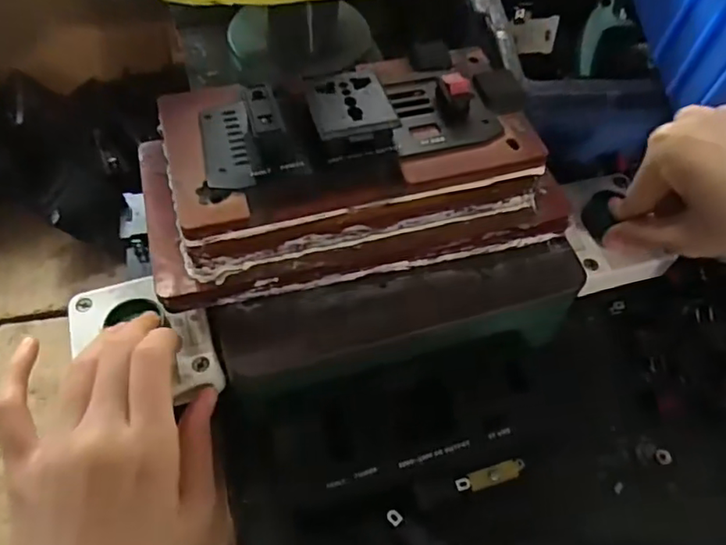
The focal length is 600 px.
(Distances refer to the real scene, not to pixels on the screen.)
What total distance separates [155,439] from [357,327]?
10.7 centimetres

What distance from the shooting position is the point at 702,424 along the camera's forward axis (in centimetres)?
33.8

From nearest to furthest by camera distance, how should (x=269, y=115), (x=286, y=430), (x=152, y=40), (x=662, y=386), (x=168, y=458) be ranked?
1. (x=168, y=458)
2. (x=269, y=115)
3. (x=286, y=430)
4. (x=662, y=386)
5. (x=152, y=40)

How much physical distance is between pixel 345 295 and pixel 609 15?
0.32 m

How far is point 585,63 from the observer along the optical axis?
433 mm

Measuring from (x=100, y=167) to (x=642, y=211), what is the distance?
318 mm

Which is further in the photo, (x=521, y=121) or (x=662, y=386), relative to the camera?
(x=662, y=386)

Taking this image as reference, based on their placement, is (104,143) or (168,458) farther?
(104,143)

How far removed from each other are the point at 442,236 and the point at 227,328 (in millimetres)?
117

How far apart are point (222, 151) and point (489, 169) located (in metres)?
0.13

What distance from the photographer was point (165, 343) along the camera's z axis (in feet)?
0.82

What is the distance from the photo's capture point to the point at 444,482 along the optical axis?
0.29 metres

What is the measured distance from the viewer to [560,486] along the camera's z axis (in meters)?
0.32

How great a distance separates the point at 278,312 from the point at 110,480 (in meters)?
0.11

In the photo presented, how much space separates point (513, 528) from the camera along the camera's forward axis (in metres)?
0.30

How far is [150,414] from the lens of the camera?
236 millimetres

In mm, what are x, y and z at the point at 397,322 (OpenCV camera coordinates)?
(17, 25, 299)

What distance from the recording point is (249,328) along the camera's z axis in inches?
11.53

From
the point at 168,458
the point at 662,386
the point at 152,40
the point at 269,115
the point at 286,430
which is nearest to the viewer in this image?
the point at 168,458

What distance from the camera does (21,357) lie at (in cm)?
25.7

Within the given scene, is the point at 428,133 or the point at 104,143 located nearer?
the point at 428,133

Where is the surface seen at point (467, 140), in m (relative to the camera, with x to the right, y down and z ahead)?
(0.052, -0.066, 0.297)

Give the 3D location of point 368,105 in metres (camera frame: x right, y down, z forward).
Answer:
(0.003, -0.080, 0.287)
